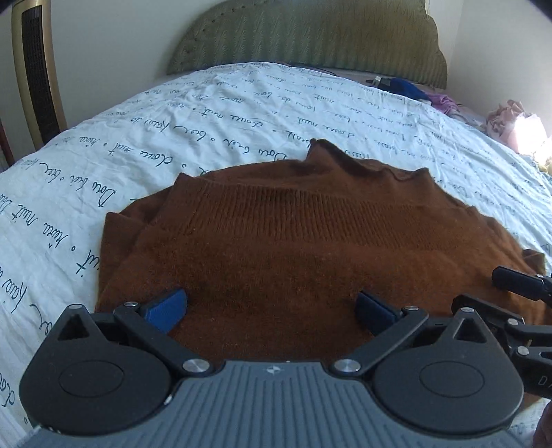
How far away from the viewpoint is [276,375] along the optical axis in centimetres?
5.5

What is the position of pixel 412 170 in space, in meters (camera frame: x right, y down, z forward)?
(0.196, -0.084, 0.314)

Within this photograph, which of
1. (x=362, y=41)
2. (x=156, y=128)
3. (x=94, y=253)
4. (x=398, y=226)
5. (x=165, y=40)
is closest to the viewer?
(x=94, y=253)

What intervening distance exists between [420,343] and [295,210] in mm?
154

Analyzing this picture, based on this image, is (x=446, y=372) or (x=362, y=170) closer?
(x=446, y=372)

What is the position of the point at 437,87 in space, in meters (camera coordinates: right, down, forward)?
(1.366, -1.188, 1.550)

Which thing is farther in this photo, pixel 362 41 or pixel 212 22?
pixel 362 41

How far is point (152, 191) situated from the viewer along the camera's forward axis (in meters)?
0.22

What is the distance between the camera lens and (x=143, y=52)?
68.6 centimetres

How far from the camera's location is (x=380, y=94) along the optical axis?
0.52 metres

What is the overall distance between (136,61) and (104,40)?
166 millimetres

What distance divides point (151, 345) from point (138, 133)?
0.30 meters

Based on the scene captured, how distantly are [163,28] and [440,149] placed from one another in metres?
0.95

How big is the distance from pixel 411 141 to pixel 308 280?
36.2 centimetres

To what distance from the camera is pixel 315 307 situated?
153 mm

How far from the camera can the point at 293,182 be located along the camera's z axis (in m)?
0.24

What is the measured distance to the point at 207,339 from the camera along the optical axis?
127 millimetres

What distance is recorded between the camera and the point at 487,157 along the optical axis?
1.339 ft

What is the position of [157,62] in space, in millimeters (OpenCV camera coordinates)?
(-430, -630, 743)

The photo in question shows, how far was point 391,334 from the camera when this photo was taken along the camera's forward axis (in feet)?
0.23

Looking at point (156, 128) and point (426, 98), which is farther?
point (426, 98)

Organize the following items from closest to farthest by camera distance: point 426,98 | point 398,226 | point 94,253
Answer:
point 94,253, point 398,226, point 426,98

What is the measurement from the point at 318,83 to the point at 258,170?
1.330 ft
